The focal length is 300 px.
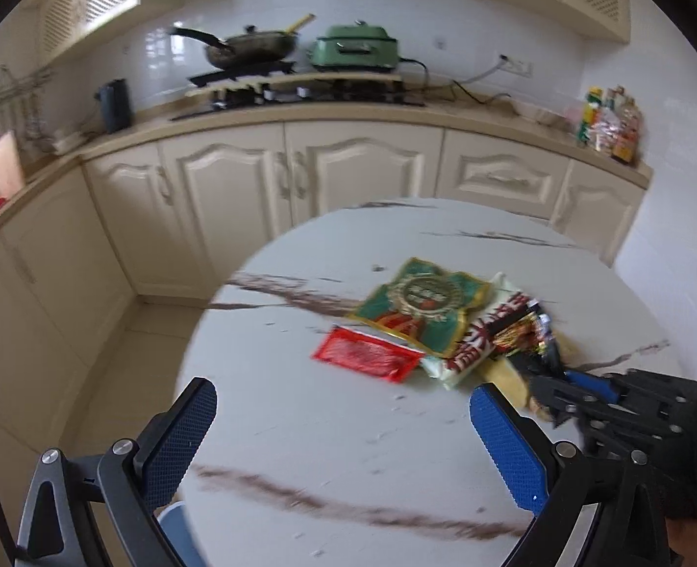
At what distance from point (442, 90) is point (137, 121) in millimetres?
1279

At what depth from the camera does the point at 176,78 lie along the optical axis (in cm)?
107.3

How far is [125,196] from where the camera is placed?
34.36 inches

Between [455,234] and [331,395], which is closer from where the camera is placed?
[331,395]

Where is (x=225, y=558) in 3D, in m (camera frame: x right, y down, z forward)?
(-0.073, 0.163, 0.126)

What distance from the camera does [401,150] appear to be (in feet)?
2.55

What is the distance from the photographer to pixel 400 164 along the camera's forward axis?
0.80 metres

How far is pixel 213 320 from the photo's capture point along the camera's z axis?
0.920 feet

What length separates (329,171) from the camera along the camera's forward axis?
0.83 meters

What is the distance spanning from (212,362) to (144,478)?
0.19m

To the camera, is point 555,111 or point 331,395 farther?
point 555,111

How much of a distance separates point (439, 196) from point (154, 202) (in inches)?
35.46

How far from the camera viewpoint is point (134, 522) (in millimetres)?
41

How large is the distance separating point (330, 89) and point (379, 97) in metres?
0.17

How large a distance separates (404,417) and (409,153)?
72.9 centimetres

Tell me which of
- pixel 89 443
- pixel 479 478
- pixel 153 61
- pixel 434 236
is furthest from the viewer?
pixel 153 61

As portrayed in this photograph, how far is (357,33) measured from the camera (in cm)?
66.5

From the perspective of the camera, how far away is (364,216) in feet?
1.42

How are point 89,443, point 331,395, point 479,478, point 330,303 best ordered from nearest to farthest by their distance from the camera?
point 479,478 → point 331,395 → point 330,303 → point 89,443

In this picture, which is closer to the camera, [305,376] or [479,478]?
[479,478]

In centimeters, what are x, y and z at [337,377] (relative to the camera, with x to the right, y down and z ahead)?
(-0.8, 7.2, 23.7)

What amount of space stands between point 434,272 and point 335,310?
113mm

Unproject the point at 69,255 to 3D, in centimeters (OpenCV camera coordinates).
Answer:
(-97.3, -11.7, 79.5)
